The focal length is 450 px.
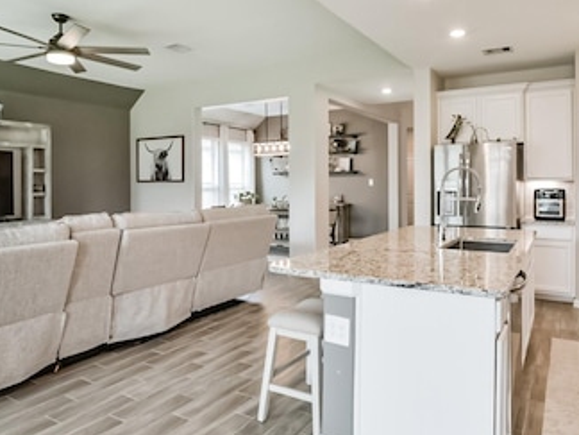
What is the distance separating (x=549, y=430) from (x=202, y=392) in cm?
198

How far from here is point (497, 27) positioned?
3.70m

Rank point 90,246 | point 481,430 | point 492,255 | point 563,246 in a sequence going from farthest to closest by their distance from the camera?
1. point 563,246
2. point 90,246
3. point 492,255
4. point 481,430

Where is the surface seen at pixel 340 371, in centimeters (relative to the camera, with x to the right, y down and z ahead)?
(25, 73, 223)

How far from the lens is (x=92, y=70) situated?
6.44m

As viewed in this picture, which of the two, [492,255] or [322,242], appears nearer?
[492,255]

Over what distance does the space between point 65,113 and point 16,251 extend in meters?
5.18

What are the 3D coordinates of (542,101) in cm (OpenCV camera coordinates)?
(278, -129, 473)

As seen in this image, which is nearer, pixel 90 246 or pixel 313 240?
pixel 90 246

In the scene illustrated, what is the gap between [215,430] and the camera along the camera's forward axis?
251cm

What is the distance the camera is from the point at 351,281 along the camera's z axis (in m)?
2.13

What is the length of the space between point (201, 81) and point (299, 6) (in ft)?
10.8

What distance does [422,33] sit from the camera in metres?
3.86

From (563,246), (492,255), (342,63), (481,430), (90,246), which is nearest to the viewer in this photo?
(481,430)

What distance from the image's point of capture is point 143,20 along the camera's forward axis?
445cm

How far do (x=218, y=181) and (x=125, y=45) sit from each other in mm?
4448

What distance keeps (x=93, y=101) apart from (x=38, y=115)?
88 cm

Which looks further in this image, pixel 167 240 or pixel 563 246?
pixel 563 246

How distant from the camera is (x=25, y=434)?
2.51 m

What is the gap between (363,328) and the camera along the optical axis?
6.98 ft

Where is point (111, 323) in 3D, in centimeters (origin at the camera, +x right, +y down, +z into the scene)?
(-134, 78, 354)

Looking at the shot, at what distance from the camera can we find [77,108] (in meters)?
7.28

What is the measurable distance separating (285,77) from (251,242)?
2.62 meters
